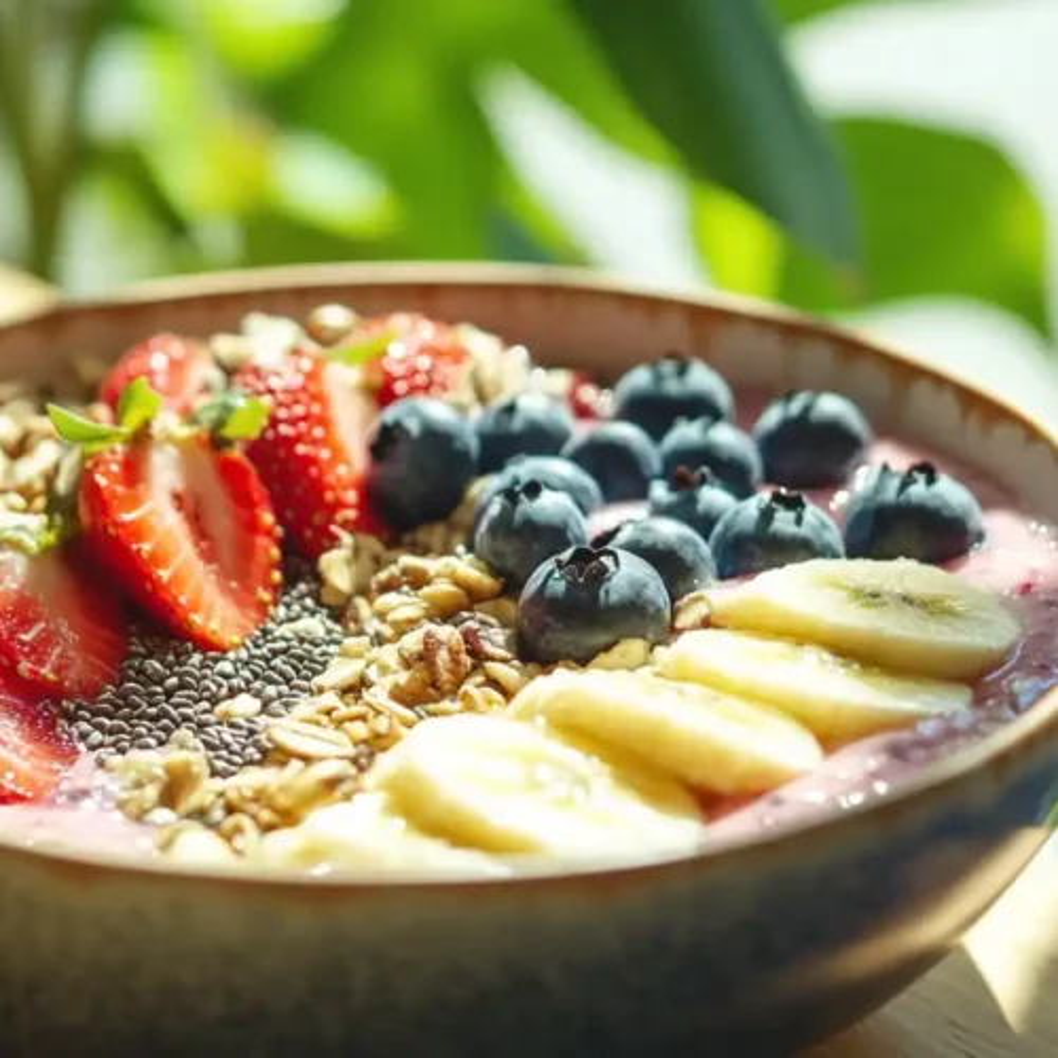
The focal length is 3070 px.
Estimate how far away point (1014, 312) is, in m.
0.54
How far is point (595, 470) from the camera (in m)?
0.40
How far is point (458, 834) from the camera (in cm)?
30.1
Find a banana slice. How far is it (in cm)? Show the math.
Position in the image: (532, 794)
Edge pixels: (375, 764), (701, 828)
Apparent size = √((701 − 375)² + (828 − 764)²) = 332 px
Real size ≈ 3.3 cm
Depth = focal length × real size ÷ apparent size = 3070 × 3.3 ÷ 332 = 30.5 cm
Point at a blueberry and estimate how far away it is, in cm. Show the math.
Position in the image: (591, 606)
Edge pixels: (519, 623), (663, 589)
Apparent size = √((663 − 519)² + (623 − 589)²) = 148 px
Real size ≈ 1.6 cm
Depth = focal length × real size ÷ apparent size = 3070 × 1.6 ÷ 148 = 33.2 cm
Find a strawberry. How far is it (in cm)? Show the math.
Position in the image: (180, 517)
Edge pixels: (121, 398), (246, 635)
Apparent size = √((246 − 121)² + (635 − 398)²) = 268 px
Real size ≈ 3.2 cm
Depth = focal length × real size ÷ apparent size = 3070 × 3.2 ÷ 268 = 36.7 cm
